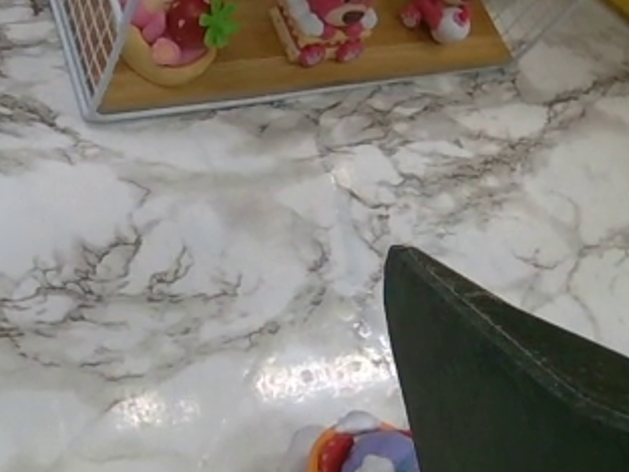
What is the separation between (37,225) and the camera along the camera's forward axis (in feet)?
1.21

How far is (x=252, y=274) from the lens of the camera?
1.351 feet

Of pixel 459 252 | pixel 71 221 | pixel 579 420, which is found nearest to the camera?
pixel 579 420

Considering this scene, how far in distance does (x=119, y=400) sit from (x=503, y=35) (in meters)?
0.38

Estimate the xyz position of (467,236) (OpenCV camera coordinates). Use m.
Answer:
(0.088, -0.001, 0.483)

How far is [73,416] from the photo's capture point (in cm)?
34.5

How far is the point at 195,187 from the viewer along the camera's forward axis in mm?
416

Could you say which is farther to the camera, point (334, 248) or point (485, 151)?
point (485, 151)

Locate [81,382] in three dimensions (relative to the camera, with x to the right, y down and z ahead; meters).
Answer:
(-0.106, 0.067, 0.352)

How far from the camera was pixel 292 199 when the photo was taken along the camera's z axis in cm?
44.0

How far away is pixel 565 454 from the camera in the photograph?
0.09 meters

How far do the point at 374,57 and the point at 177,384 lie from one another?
0.24 meters

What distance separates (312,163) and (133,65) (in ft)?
0.39

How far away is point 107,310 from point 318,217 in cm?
13.2

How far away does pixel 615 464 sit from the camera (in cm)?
7.5

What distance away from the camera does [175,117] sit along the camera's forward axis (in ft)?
1.40

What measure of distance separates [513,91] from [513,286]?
0.477 feet

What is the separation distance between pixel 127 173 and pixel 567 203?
28.6cm

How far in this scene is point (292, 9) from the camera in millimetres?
441

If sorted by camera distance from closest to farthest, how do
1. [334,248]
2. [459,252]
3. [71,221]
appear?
1. [71,221]
2. [334,248]
3. [459,252]

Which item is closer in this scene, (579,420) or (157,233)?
(579,420)

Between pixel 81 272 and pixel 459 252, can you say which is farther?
pixel 459 252

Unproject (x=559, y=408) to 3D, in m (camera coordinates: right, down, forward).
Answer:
(0.024, 0.017, 0.086)
